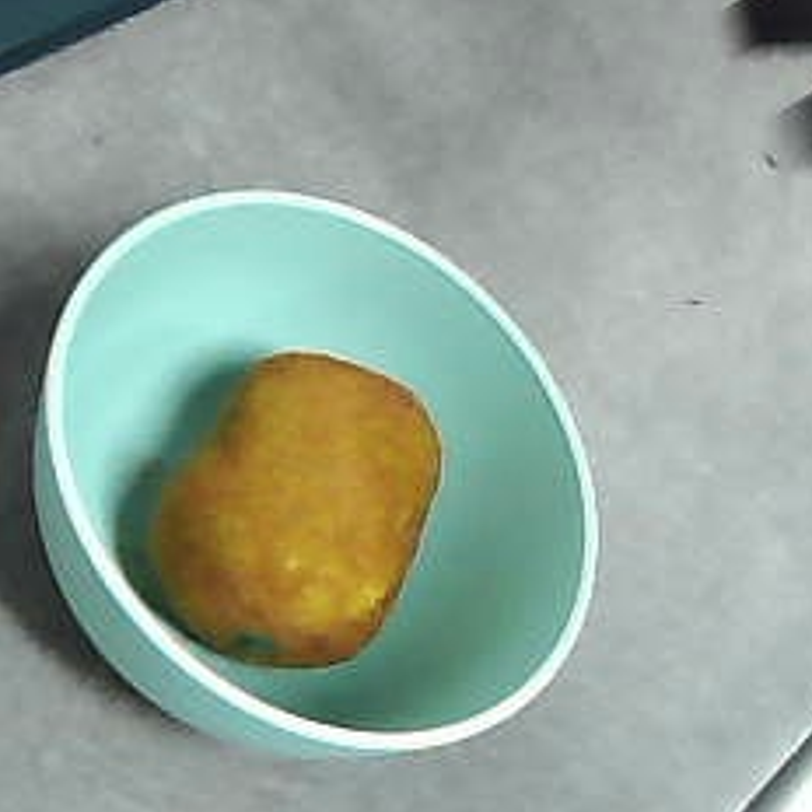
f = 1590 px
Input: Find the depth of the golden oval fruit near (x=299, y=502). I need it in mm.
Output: 314 mm
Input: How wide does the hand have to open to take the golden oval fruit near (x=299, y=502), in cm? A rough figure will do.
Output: 5 cm
